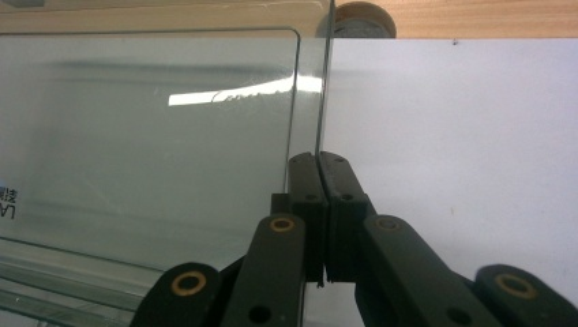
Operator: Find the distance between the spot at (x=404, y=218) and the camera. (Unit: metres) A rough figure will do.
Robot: Estimated at 0.14 metres.
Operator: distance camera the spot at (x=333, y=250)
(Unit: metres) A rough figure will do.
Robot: I'd say 0.08 metres.
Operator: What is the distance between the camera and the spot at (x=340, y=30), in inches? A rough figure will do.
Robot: The depth is 7 inches.
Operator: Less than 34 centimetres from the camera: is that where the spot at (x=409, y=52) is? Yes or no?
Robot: yes
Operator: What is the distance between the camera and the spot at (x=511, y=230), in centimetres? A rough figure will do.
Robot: 13 centimetres.
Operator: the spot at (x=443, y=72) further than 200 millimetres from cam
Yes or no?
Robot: no
